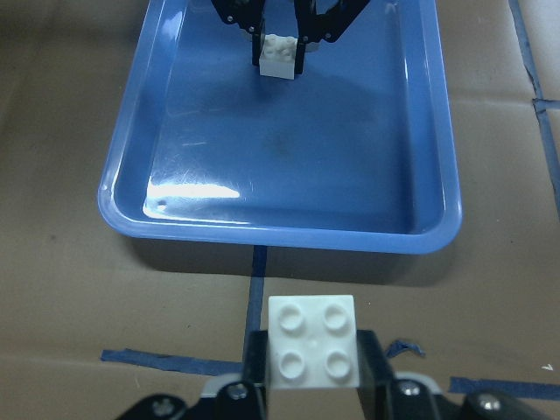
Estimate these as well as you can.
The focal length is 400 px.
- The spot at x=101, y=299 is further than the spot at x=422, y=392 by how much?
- 17.9 centimetres
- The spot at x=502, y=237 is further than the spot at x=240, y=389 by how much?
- 19.8 centimetres
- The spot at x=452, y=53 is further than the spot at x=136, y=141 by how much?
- 6.4 centimetres
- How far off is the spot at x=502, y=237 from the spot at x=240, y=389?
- 26.9 centimetres
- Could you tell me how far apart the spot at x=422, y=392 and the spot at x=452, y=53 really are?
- 36.2 centimetres
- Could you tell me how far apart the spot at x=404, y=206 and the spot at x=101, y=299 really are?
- 23.8 centimetres
